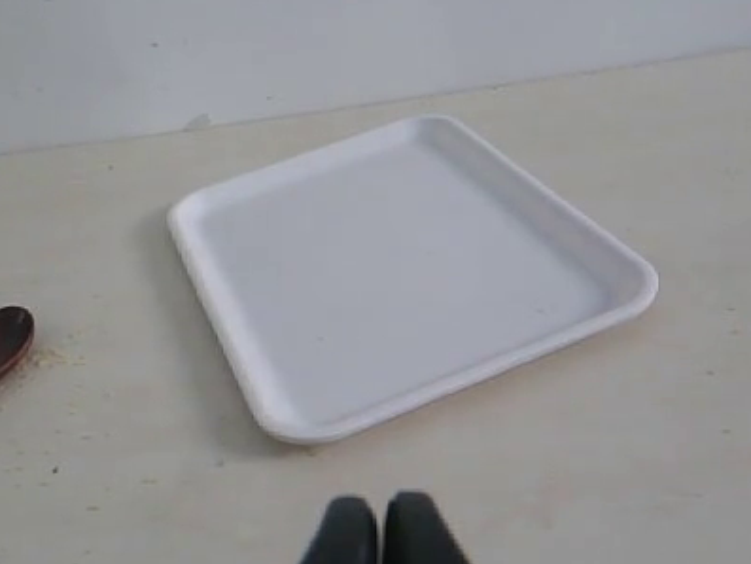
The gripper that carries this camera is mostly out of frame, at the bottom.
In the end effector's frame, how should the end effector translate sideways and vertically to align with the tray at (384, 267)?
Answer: right 0.5 centimeters and down 7.8 centimeters
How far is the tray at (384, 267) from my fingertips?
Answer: around 37.7 centimeters
